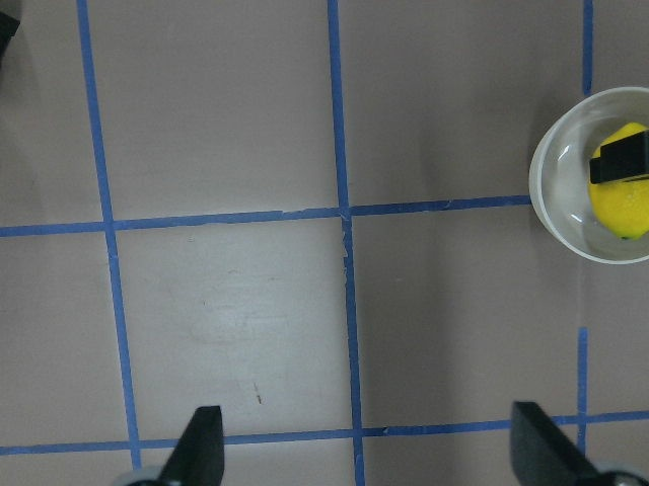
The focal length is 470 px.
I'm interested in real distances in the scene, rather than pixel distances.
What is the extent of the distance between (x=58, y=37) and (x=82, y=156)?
0.115 metres

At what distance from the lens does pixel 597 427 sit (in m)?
0.506

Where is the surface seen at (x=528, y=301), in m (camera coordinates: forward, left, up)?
(0.488, -0.209, -0.059)

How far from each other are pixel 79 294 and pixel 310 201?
0.260 meters

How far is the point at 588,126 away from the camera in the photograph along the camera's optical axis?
18.13 inches

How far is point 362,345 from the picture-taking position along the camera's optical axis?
496 mm

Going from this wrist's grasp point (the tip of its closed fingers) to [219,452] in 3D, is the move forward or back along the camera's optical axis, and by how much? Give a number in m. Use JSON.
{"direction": "back", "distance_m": 0.018}

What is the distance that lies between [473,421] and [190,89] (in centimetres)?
45.3

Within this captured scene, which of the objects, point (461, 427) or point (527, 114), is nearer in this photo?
point (527, 114)

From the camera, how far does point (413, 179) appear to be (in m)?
0.472

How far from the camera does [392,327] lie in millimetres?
493

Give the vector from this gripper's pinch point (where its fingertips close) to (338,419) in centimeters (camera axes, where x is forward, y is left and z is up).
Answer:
(34.7, 0.1, -13.1)

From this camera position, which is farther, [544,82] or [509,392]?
[509,392]

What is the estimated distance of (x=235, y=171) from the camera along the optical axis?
47.2cm

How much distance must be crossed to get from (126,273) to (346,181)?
0.807 ft

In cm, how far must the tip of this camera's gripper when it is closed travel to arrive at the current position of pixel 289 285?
33.2

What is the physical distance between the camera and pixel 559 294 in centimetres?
48.7

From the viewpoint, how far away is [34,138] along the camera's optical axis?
0.468 m

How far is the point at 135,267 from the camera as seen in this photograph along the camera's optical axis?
48.6cm

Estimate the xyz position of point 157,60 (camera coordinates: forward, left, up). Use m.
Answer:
(0.457, 0.165, 0.180)

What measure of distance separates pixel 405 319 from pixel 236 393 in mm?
196

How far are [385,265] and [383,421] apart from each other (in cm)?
17.1

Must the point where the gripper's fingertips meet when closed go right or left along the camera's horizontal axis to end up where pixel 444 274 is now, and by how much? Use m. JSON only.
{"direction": "right", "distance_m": 0.109}

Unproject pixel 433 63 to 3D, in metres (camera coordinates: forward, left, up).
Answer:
(0.456, -0.103, 0.177)
